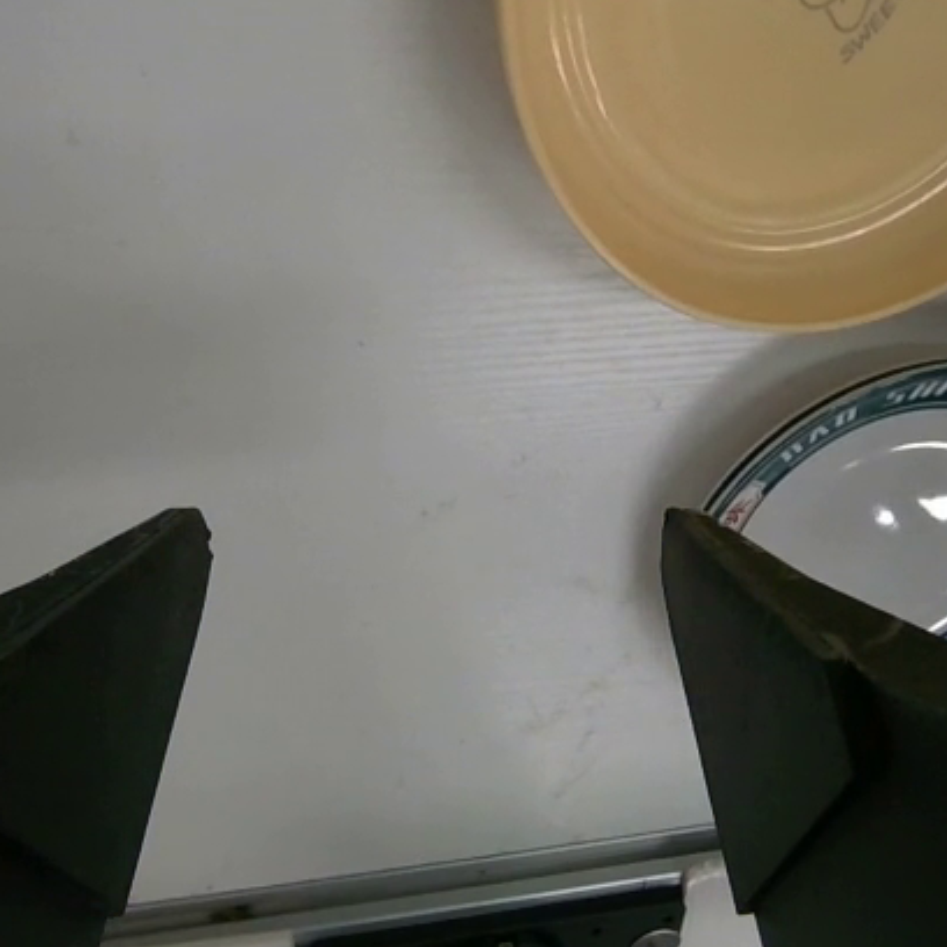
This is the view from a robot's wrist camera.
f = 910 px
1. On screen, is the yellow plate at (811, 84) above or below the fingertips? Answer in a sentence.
The yellow plate at (811, 84) appears above the fingertips in the frame.
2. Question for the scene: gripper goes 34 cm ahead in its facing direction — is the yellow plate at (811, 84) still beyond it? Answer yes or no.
no
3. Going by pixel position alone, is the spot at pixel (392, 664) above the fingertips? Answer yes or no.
No.
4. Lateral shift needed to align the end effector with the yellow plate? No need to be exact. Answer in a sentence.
It comes to 11 cm to the right.
